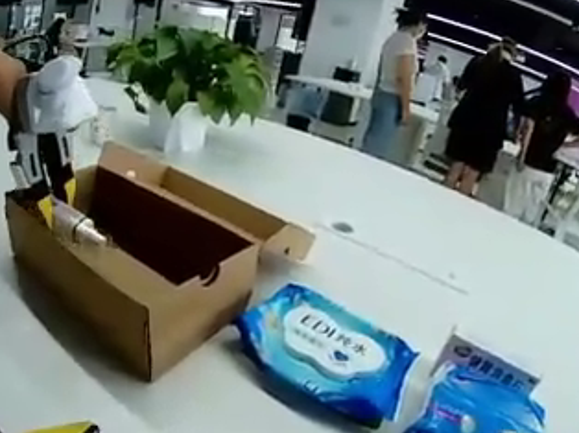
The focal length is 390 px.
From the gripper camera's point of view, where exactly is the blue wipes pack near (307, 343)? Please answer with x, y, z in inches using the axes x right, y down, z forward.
0.5, 3.5, 14.7
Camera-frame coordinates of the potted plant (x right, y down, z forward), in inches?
-7.9, -14.5, 29.8
